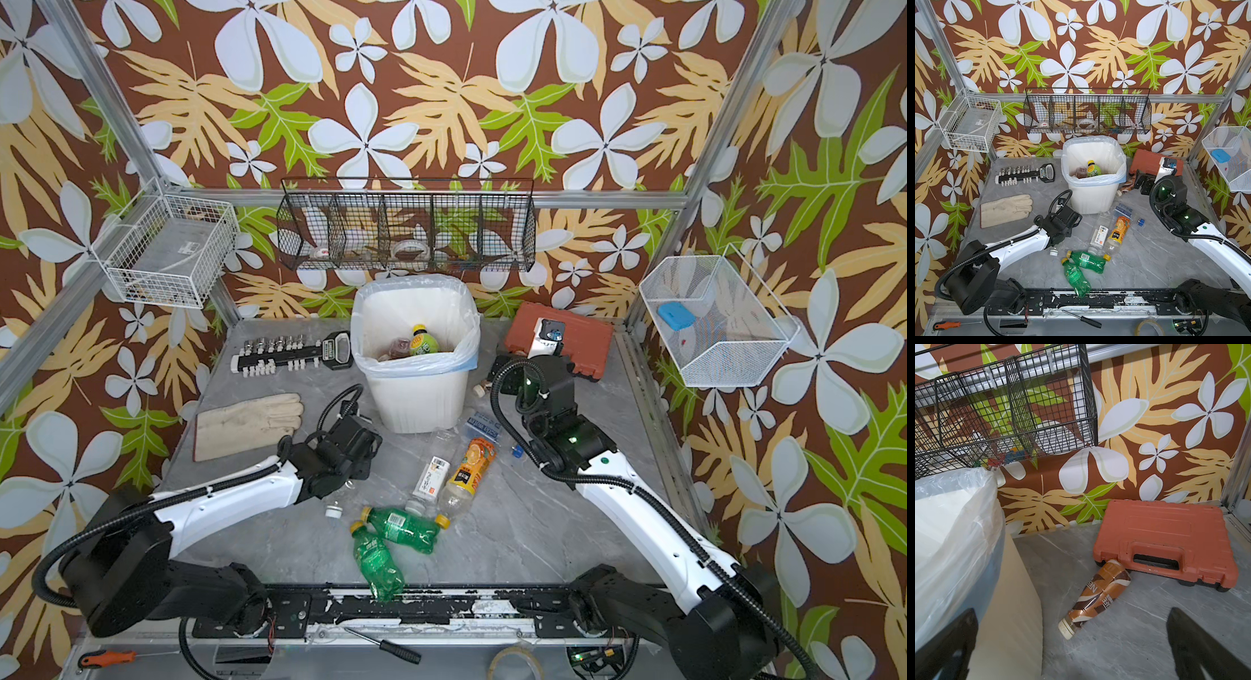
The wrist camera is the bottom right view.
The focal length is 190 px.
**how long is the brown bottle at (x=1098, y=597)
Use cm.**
16.5 cm

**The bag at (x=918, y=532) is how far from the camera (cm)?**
30.1 cm

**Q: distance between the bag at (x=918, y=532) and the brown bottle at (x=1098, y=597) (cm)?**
32.3 cm

